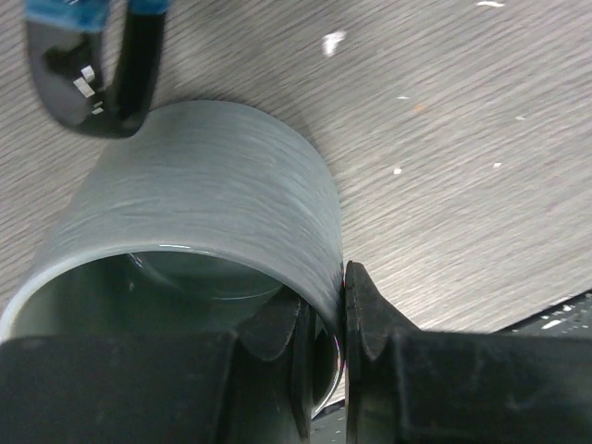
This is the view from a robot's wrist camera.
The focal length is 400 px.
<question>Could you tell me how far apart the spot at pixel (188, 229) and the spot at pixel (333, 321) really are?
(a) 2.5 cm
(b) 4.3 cm</question>
<answer>(b) 4.3 cm</answer>
<question>the depth at the spot at pixel (188, 229)?
(a) 4.3 cm
(b) 9.4 cm</question>
<answer>(b) 9.4 cm</answer>
<question>Can you tell if the spot at pixel (362, 358) is closer to the camera than the spot at pixel (46, 152)?
(a) No
(b) Yes</question>
<answer>(b) Yes</answer>
<question>how far is the spot at pixel (46, 152) from the spot at pixel (362, 358) in real life
(a) 71.2 cm
(b) 34.0 cm
(c) 148.9 cm
(d) 16.3 cm</question>
<answer>(d) 16.3 cm</answer>
<question>Let me know the depth of the spot at pixel (35, 278).
(a) 20.5 cm
(b) 9.8 cm
(c) 43.1 cm
(d) 90.5 cm</question>
<answer>(b) 9.8 cm</answer>
<question>Is the spot at pixel (333, 321) nearer to the camera than the spot at pixel (287, 151), or the other way round?
(a) the spot at pixel (287, 151)
(b) the spot at pixel (333, 321)</question>
<answer>(b) the spot at pixel (333, 321)</answer>
<question>what is distance of the spot at pixel (445, 202) to the camera
(a) 19.2 cm
(b) 31.5 cm</question>
<answer>(a) 19.2 cm</answer>
<question>Using depth, how far is the spot at pixel (445, 202) from the spot at pixel (35, 278)?
(a) 16.6 cm
(b) 27.7 cm
(c) 77.7 cm
(d) 46.4 cm</question>
<answer>(a) 16.6 cm</answer>
